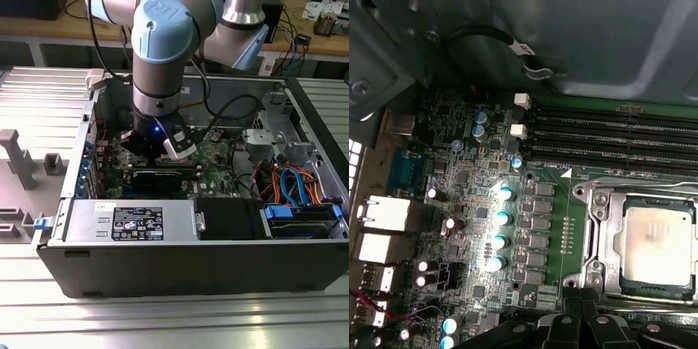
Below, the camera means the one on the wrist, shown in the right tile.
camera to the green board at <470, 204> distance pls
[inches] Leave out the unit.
7.1

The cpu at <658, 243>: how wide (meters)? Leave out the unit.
0.044

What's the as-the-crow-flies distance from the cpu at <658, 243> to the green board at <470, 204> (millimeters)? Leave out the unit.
115

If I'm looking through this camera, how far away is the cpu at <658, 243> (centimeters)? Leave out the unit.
16.3

